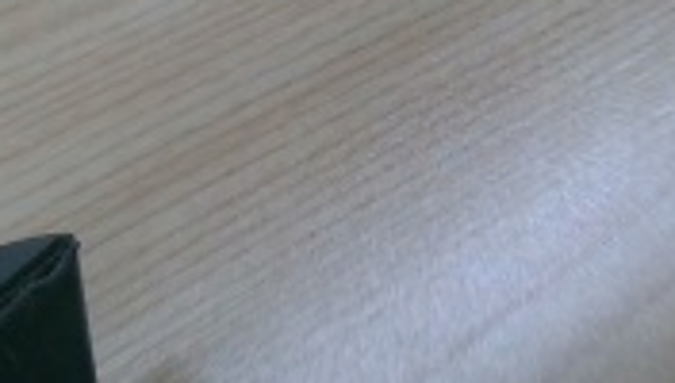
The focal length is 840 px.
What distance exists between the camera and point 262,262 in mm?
121

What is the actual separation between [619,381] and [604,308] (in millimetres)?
11

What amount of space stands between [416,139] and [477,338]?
33 millimetres

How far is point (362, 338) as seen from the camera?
11.4cm

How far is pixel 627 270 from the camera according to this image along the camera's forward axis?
0.381 feet

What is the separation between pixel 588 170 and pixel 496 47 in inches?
1.03

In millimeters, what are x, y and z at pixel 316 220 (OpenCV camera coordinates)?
(-3, 4, 124)

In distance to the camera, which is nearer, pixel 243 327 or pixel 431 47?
pixel 243 327

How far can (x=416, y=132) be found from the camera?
0.13 meters

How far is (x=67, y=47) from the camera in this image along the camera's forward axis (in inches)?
5.56

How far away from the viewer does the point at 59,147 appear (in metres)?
0.13

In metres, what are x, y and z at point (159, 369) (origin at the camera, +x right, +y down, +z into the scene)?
(-0.024, 0.024, 0.115)

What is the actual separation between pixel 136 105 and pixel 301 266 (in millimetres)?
38

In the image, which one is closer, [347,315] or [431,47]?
[347,315]

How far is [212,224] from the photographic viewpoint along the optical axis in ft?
0.41

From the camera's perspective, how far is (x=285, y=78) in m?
0.14

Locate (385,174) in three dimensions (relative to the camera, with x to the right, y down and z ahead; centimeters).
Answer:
(0.7, -0.2, 12.6)

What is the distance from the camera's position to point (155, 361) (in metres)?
0.12

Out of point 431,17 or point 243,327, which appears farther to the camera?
point 431,17
